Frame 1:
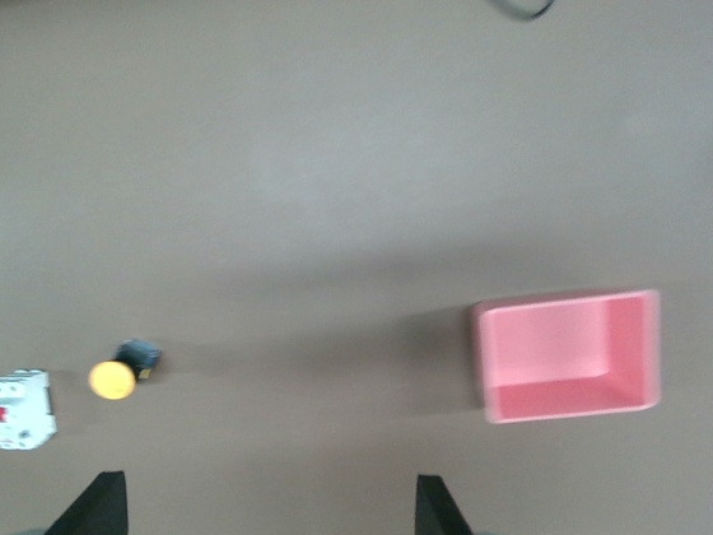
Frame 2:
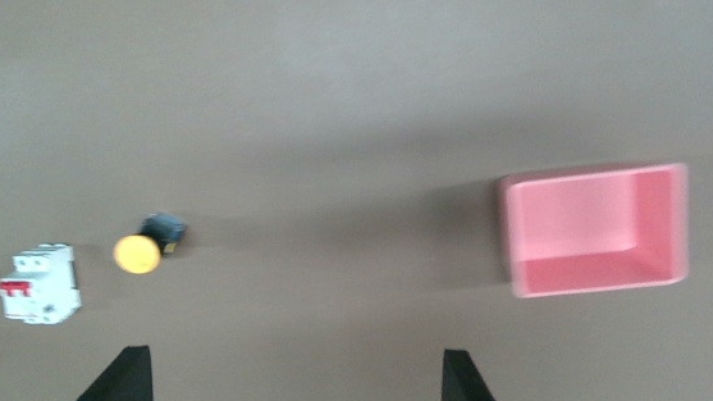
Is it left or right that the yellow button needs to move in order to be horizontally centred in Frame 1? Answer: Right
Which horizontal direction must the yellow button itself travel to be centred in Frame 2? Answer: Right
